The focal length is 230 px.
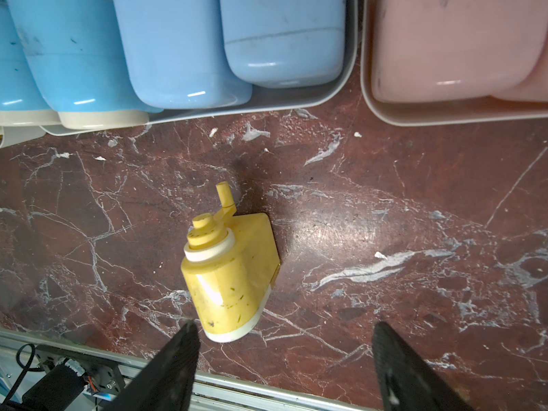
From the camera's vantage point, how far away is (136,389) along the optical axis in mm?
66

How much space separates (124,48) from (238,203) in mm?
136

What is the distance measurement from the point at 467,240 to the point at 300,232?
0.135m

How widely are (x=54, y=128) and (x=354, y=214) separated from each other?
267 millimetres

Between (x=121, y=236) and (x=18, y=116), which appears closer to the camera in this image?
(x=18, y=116)

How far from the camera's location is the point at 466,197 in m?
0.166

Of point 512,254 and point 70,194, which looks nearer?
point 512,254

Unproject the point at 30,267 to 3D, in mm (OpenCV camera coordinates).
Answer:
(-380, 90, 381)

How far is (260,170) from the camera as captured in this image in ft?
0.681

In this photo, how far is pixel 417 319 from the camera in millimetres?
213

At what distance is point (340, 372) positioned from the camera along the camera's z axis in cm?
26.6

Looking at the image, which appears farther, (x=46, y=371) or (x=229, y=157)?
(x=46, y=371)

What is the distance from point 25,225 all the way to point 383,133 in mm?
473

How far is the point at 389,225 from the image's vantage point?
19.0cm

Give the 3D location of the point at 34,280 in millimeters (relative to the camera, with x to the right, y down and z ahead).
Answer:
(-384, 112, 391)

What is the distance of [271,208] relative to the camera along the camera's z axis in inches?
8.59

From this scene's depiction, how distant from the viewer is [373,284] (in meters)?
0.214

